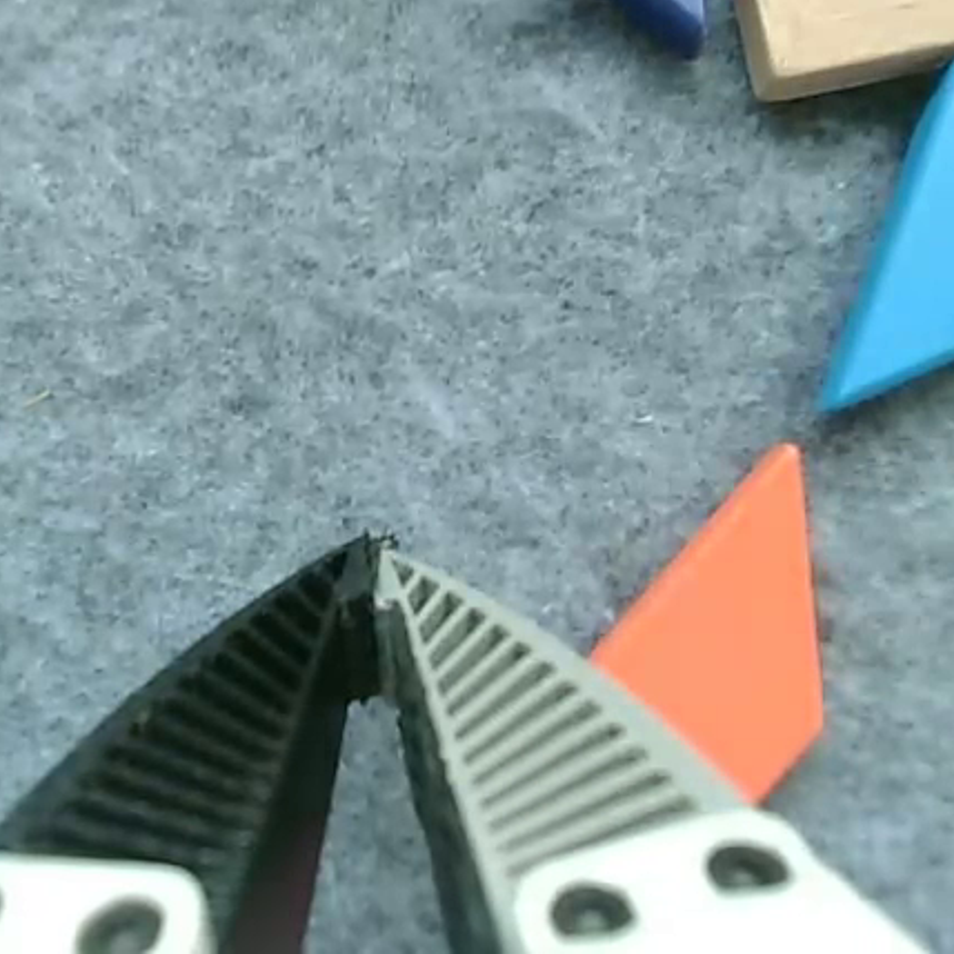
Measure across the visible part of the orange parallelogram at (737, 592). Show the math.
Physical span: about 2.1 cm
Edge pixels: (685, 545), (821, 666)
Span in pixels = sqrt((821 - 685)^2 + (666 - 545)^2) = 182 px
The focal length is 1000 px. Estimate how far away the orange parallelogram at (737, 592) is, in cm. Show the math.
Depth = focal length * physical span / span in pixels = 1000 * 2.1 / 182 = 11.5 cm
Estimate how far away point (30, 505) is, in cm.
13.5
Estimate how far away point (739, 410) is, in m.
0.131
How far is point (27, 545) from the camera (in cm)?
13.5
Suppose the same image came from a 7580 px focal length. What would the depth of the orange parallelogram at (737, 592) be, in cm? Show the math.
Depth = focal length * physical span / span in pixels = 7580 * 2.1 / 182 = 87.5 cm
